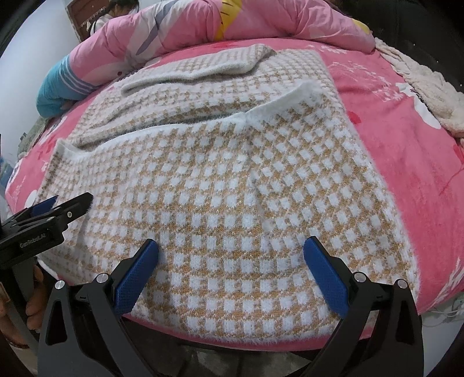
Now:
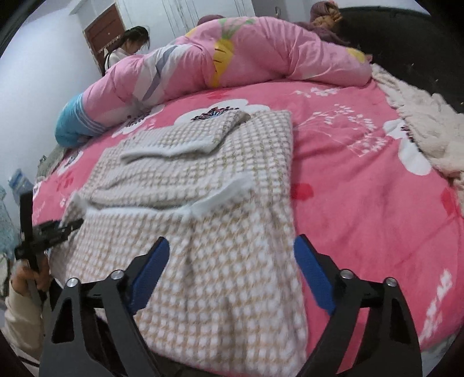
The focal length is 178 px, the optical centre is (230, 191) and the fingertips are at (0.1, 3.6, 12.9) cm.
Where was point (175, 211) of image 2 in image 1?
[223, 120]
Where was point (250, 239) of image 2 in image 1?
[334, 146]
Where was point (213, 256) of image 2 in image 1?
[289, 172]
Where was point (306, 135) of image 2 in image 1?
[336, 75]
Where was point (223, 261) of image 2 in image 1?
[305, 176]
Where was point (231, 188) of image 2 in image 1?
[301, 90]
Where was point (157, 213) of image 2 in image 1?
[193, 125]
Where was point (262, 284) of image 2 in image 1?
[367, 195]
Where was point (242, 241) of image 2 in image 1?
[322, 151]
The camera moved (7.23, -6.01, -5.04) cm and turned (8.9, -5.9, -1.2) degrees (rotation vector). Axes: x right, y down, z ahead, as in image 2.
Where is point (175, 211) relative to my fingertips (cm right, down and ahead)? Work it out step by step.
Match in image 1: (223, 120)
Lens distortion: small
With the camera's turn undone = (223, 120) rotated by (-8.9, 5.9, 1.2) degrees = (242, 150)
Disparity in x = 242 − 175 = 67 px
Pixels from centre = 242 − 230 = 12 px
Depth = (focal length × move right − pixels from centre × move ahead) / disparity = (178 × 7.23 − 12 × (-5.04)) / 67 = (1286.94 − (-60.48)) / 67 = 1347.42 / 67 = 20.1 cm
Right of the camera ≈ -6.4 cm
Down from the camera ≈ 2.3 cm
From the fingertips = (right, down, depth) − fingertips = (-6.4, 2.3, 20.1) − (0.1, 3.6, 12.9) = (-6.5, -1.3, 7.2) cm
Between the fingers? no
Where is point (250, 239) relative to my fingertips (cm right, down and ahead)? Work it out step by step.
Match in image 1: (334, 146)
Lens distortion: too large to triangulate
Depth by eye ≈ 16.4 cm
Right of the camera ≈ 2.0 cm
Down from the camera ≈ 4.5 cm
From the fingertips = (right, down, depth) − fingertips = (2.0, 4.5, 16.4) − (0.1, 3.6, 12.9) = (1.9, 0.9, 3.5) cm
Between the fingers? no
